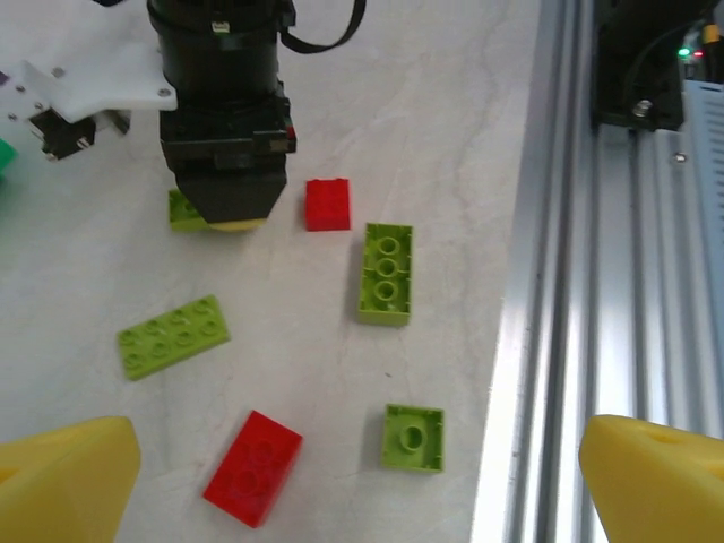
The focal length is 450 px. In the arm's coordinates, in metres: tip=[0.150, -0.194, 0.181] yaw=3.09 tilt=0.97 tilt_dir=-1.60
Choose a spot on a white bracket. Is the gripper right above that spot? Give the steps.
White bracket: pixel (96, 95)
Going straight down, the gripper lands at: (368, 491)
Gap right in the image ≈ -0.122 m
Gap up in the image ≈ 0.161 m
Image right, in the arm's axes = (cos(yaw), sin(yaw)) = (cos(3.09), sin(3.09)) = (-0.999, 0.052)
Image up, in the arm's axes = (-sin(yaw), cos(yaw)) = (-0.052, -0.999)
Move = gap right × image right + gap up × image up = -0.122 × (-0.999, 0.052) + 0.161 × (-0.052, -0.999) = (0.114, -0.167) m
Goal = tip + move = (0.150, -0.194) + (0.114, -0.167) = (0.264, -0.361) m
Length of the move = √(0.114² + (-0.167)²) = 0.202 m
Lined up (within 0.02 m)? 0.202 ≥ 0.02, so no
